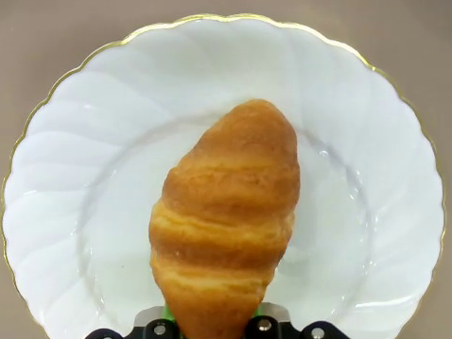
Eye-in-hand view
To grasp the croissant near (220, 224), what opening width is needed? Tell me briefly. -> About 4.8 centimetres across.
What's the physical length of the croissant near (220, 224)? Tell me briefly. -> Maybe 9.1 centimetres.
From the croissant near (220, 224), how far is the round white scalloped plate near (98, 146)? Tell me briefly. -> approx 6.3 centimetres
